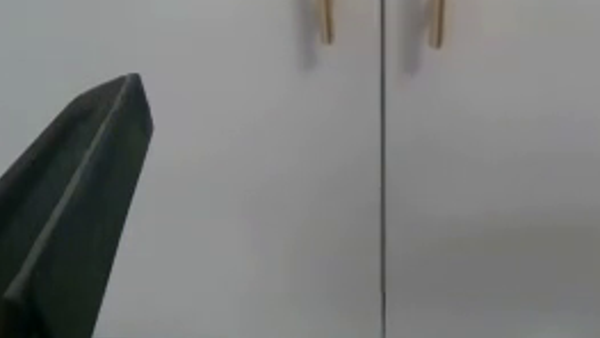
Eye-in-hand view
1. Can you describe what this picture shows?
A dark gripper finger reaches in from the left in front of two pale cabinet doors with gold-coloured handles near the top.
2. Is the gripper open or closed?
Can't tell from this view
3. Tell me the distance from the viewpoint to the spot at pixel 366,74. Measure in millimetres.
609 mm
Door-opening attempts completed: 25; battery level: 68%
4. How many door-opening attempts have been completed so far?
So far, 25 door-opening attempts have been completed.
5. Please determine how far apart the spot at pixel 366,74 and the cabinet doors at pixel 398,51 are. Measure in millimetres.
36 mm
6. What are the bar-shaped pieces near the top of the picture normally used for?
They are handles, normally used for pulling doors open.
